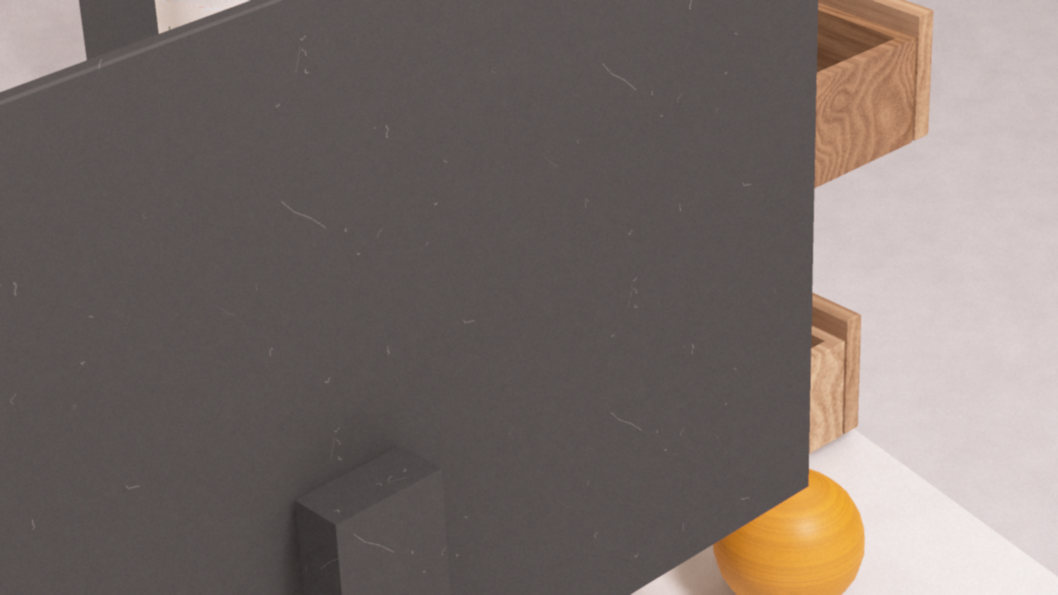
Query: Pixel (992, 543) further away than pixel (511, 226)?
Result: Yes
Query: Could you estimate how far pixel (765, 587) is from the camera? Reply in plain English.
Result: The distance from the camera to pixel (765, 587) is 1.4 m.
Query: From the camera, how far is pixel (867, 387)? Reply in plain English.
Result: Pixel (867, 387) is at a depth of 3.2 m.
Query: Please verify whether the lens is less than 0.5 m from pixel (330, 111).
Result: No
